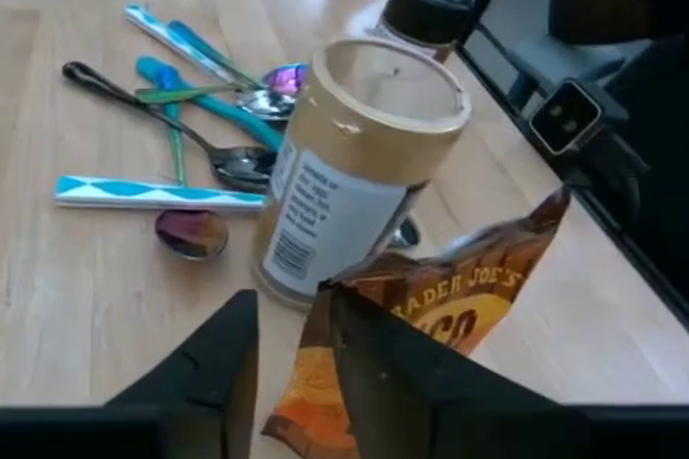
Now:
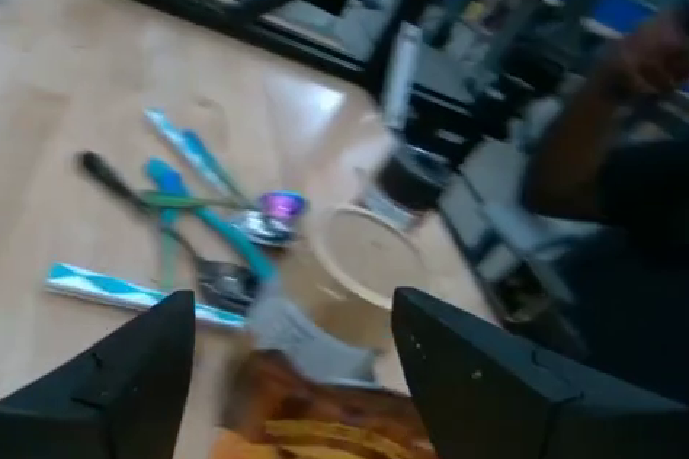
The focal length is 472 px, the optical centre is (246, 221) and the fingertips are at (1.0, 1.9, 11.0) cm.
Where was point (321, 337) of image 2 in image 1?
[348, 184]
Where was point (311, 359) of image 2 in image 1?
[341, 212]
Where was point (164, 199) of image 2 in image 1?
[163, 95]
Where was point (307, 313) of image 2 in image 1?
[327, 158]
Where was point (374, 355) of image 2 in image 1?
[411, 192]
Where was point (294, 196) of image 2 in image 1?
[301, 67]
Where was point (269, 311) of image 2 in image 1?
[286, 173]
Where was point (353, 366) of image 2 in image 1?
[391, 212]
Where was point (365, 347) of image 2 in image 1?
[403, 185]
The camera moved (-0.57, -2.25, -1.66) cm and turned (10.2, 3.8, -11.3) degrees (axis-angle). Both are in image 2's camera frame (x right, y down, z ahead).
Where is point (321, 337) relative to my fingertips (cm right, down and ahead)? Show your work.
Match in image 1: (348, 184)
Lens distortion: small
Corrected for the turn = (348, 184) rotated by (-10.2, -3.8, 11.3) degrees = (313, 285)
Parallax in y = 285 - 337 = -52 px
Pixels from centre = 285 - 221 = 64 px
Depth = (focal length × move down - pixels from centre × move ahead) / parallax = (472 × (-2.25) - 64 × (-1.66)) / (-52) = (-1062 - (-106.24)) / (-52) = -955.76 / (-52) = 18.4 cm
Right of the camera = (x - centre x) × depth / focal length = (321 - 246) × 18.4 / 472 = 2.9 cm
Down from the camera = (y - centre y) × depth / focal length = (337 - 221) × 18.4 / 472 = 4.5 cm
From the fingertips = (right, down, depth) - fingertips = (2.9, 4.5, 18.4) - (1.0, 1.9, 11.0) = (1.9, 2.6, 7.4) cm
Is that point where the fingertips would close? no
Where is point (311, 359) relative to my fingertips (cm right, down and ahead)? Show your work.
Match in image 1: (341, 212)
Lens distortion: small
Corrected for the turn = (341, 212) rotated by (-10.2, -3.8, 11.3) degrees = (302, 312)
Parallax in y = 312 - 359 = -47 px
Pixels from centre = 312 - 221 = 91 px
Depth = (focal length × move down - pixels from centre × move ahead) / parallax = (472 × (-2.25) - 91 × (-1.66)) / (-47) = (-1062 - (-151.06)) / (-47) = -910.94 / (-47) = 19.4 cm
Right of the camera = (x - centre x) × depth / focal length = (311 - 246) × 19.4 / 472 = 2.7 cm
Down from the camera = (y - centre y) × depth / focal length = (359 - 221) × 19.4 / 472 = 5.7 cm
From the fingertips = (right, down, depth) - fingertips = (2.7, 5.7, 19.4) - (1.0, 1.9, 11.0) = (1.7, 3.8, 8.4) cm
Is that point where the fingertips would close? no
